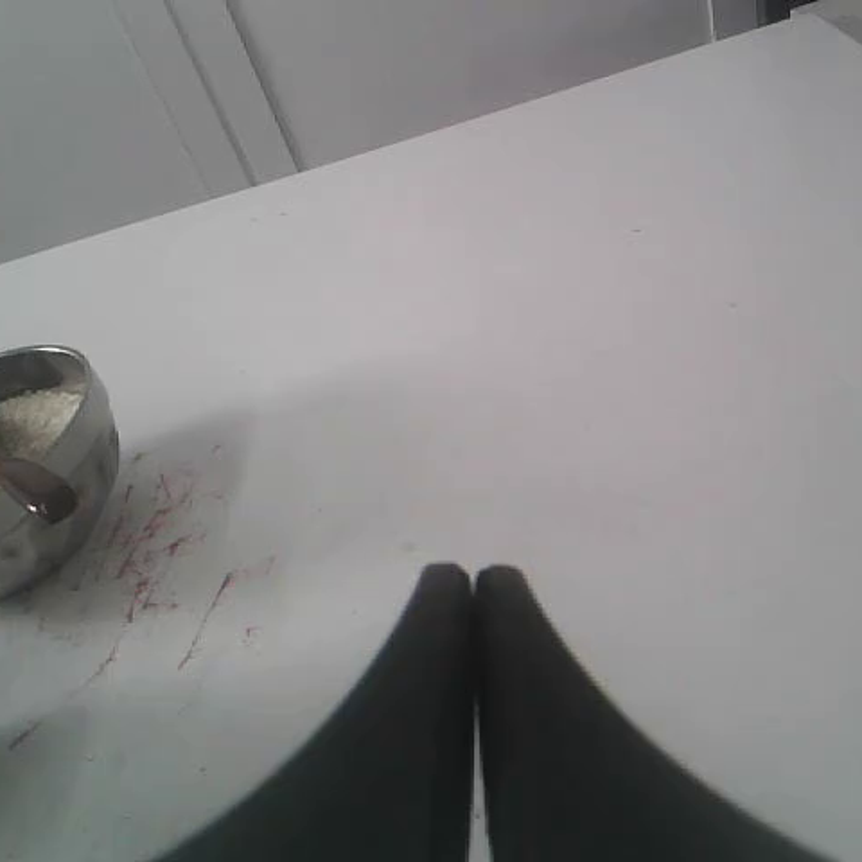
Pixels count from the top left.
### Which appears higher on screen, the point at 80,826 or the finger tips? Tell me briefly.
In the photo, the finger tips appear higher than the point at 80,826.

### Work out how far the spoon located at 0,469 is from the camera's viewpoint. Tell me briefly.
36 cm or so.

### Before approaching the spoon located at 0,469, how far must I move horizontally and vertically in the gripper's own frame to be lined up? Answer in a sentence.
Shift 18 cm left and 8 cm down.

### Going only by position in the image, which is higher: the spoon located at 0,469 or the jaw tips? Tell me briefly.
In the image, the spoon located at 0,469 appears higher than the jaw tips.

